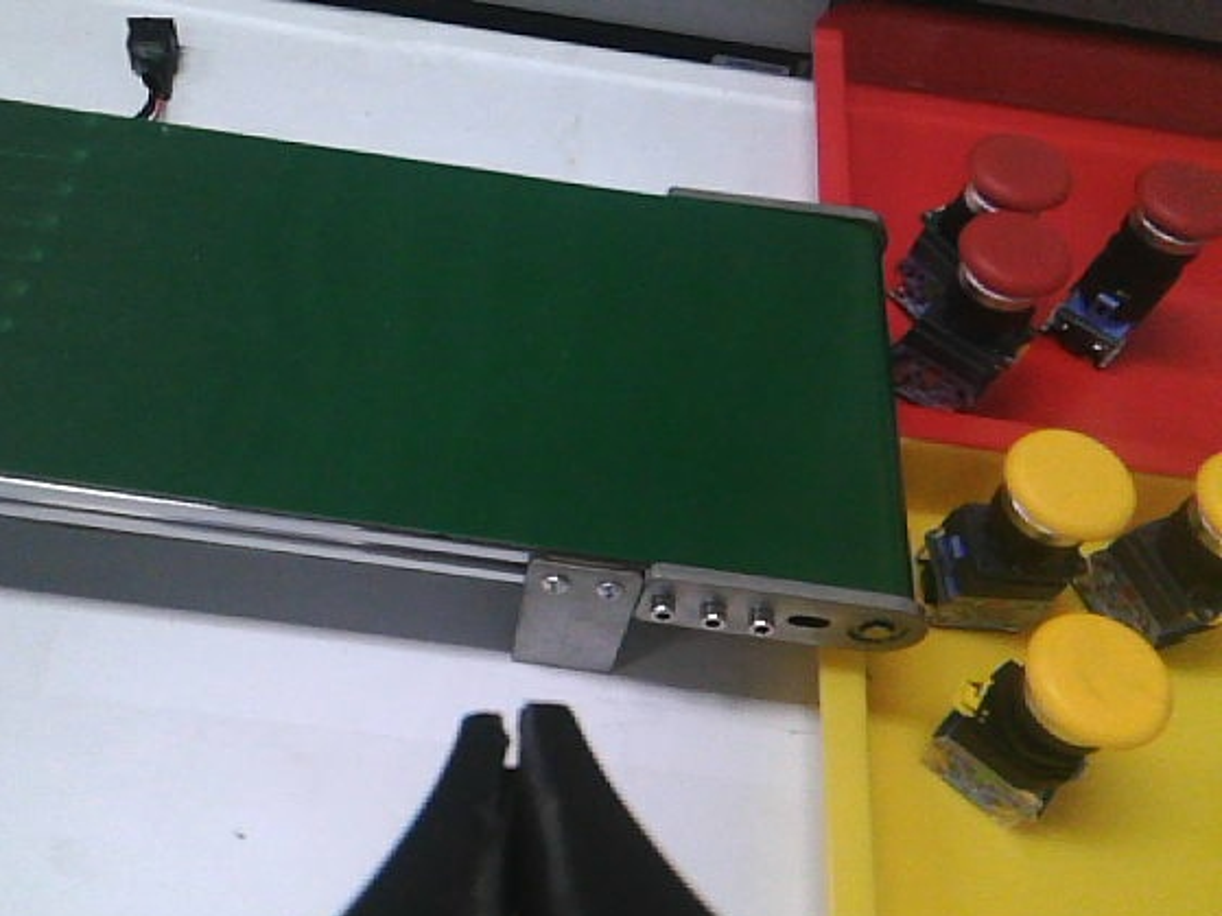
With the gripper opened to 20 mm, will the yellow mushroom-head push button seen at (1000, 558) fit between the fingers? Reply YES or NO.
NO
